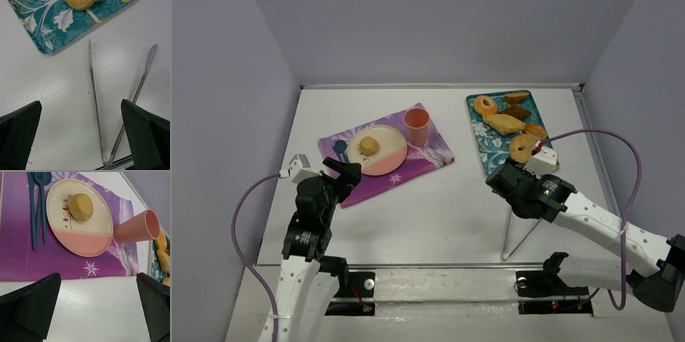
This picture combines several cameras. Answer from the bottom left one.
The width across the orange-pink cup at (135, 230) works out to 2.8 inches.
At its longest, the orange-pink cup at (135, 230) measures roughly 5.4 inches.
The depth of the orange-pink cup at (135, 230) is 15.1 inches.
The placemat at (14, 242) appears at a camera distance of 9.9 inches.
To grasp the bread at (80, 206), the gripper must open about 2.3 inches.
